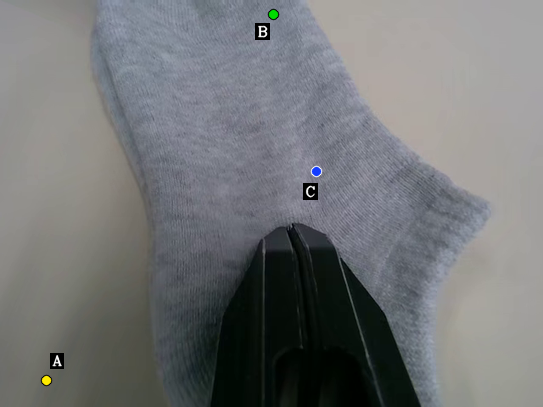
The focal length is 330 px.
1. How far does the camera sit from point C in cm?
10.2
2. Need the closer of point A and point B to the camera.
point A
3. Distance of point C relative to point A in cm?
9.2
